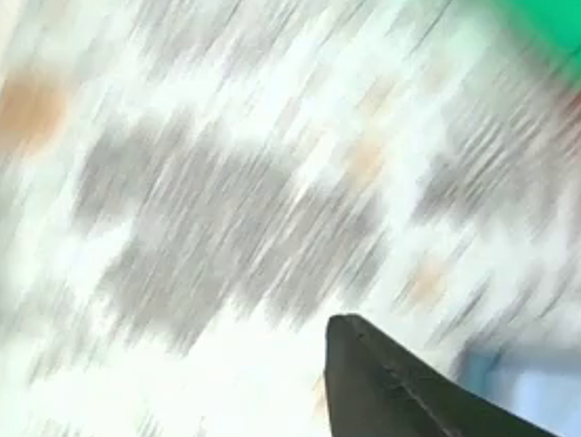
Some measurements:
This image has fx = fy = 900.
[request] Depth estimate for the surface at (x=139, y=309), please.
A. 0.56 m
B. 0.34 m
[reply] B
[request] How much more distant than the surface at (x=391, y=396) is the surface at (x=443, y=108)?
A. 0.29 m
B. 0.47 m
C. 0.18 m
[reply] A
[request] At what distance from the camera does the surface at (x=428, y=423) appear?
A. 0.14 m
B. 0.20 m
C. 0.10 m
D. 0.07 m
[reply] C
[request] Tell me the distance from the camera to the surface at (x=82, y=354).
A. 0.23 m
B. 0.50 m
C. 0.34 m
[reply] C
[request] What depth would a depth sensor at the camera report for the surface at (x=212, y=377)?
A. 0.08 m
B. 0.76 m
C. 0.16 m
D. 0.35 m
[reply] D
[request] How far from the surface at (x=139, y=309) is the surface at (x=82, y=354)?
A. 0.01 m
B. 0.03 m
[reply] B
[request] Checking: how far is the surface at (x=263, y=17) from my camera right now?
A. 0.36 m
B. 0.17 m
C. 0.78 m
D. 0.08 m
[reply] A
